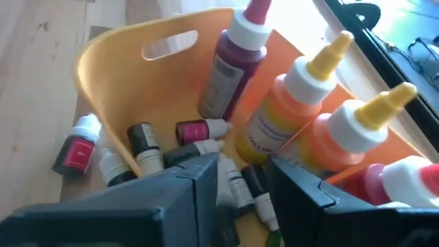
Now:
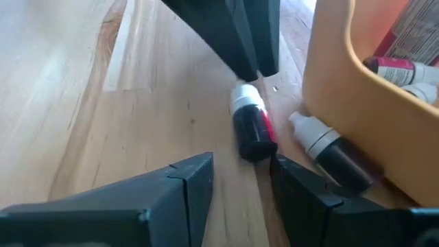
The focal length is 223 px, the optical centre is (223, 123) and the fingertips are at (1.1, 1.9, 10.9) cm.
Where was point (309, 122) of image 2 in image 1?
[111, 157]
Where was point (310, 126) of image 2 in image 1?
[110, 160]
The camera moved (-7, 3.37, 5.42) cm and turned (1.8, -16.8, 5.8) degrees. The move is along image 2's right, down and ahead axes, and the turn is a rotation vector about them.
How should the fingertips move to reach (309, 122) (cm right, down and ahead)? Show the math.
Same point in image 1: (111, 157)
Lens distortion: small
With the camera's turn undone = (111, 157) rotated by (-1.8, 16.8, -5.8) degrees = (188, 168)
Parallax in x = 188 - 309 = -121 px
Pixels from centre = 188 - 223 = -35 px
Depth = (focal length · move right - pixels from centre · move ahead) / parallax = (223 · (-7) - (-35) · 5.42) / (-121) = (-1561 - (-189.7)) / (-121) = -1371.3 / (-121) = 11.3 cm
Right of the camera = (x - centre x) · depth / focal length = (309 - 223) · 11.3 / 223 = 4.4 cm
Down from the camera = (y - centre y) · depth / focal length = (122 - 123) · 11.3 / 223 = -0.1 cm
From the fingertips = (right, down, depth) - fingertips = (4.4, -0.1, 11.3) - (1.1, 1.9, 10.9) = (3.3, -2.0, 0.4) cm
Between the fingers? maybe
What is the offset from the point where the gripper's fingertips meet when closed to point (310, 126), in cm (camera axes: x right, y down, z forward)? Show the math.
Same point in image 1: (110, 160)
Lens distortion: small
With the camera's turn undone = (110, 160) rotated by (-1.8, 16.8, -5.8) degrees = (187, 171)
Parallax in x = 187 - 310 = -123 px
Pixels from centre = 187 - 223 = -36 px
Depth = (focal length · move right - pixels from centre · move ahead) / parallax = (223 · (-7) - (-36) · 5.42) / (-123) = (-1561 - (-195.12)) / (-123) = -1365.88 / (-123) = 11.1 cm
Right of the camera = (x - centre x) · depth / focal length = (310 - 223) · 11.1 / 223 = 4.3 cm
Down from the camera = (y - centre y) · depth / focal length = (126 - 123) · 11.1 / 223 = 0.1 cm
From the fingertips = (right, down, depth) - fingertips = (4.3, 0.1, 11.1) - (1.1, 1.9, 10.9) = (3.2, -1.8, 0.2) cm
Between the fingers? maybe
